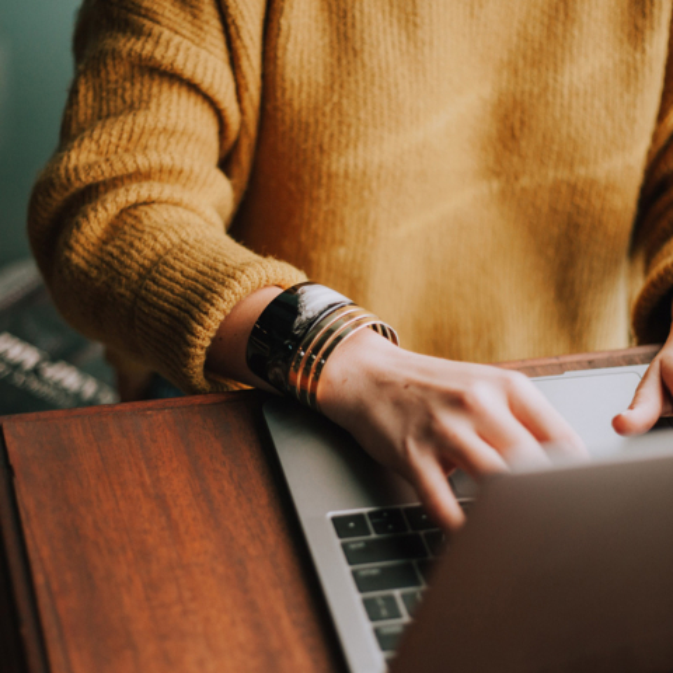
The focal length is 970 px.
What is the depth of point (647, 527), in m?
0.395
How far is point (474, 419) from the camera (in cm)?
49.7
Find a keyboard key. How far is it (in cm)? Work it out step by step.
Pixel: (384, 548)
Opposite edges: (344, 553), (424, 546)
Apparent size = sqrt((424 - 344)^2 + (553 - 546)^2) = 80 px
Real size ≈ 3.8 cm
Depth = focal length * real size / apparent size = 970 * 3.8 / 80 = 46.1 cm
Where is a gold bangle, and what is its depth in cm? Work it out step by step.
Pixel: (330, 351)
Opposite edges: (304, 403), (369, 314)
Apparent size = sqrt((369 - 304)^2 + (403 - 314)^2) = 110 px
Real size ≈ 6.3 cm
Depth = focal length * real size / apparent size = 970 * 6.3 / 110 = 55.6 cm
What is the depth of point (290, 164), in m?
0.755
